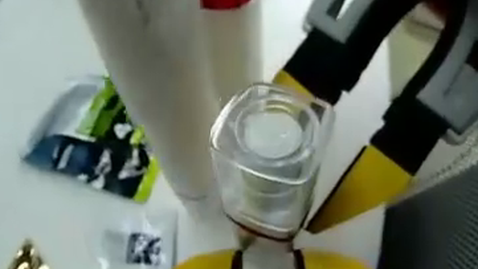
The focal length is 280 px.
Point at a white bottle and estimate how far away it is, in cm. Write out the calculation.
Position in the image: (269, 151)
Endpoints: (210, 142), (318, 173)
Apparent size = √((318 − 210)² + (173 − 142)²) = 112 px
Physical size ≈ 3.1 cm
Distance from the camera = focal length × physical size / apparent size = 280 × 3.1 / 112 = 7.8 cm
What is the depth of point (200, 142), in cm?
11.9
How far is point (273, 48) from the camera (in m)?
0.289
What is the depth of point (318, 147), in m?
0.076
